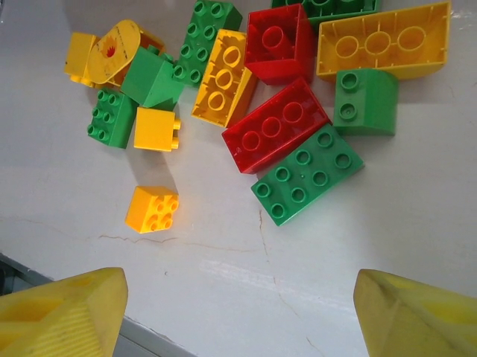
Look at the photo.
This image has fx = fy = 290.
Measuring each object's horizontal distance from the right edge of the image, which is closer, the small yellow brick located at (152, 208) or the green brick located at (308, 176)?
The green brick

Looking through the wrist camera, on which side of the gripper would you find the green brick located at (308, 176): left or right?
Right

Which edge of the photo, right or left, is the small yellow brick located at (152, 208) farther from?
Right

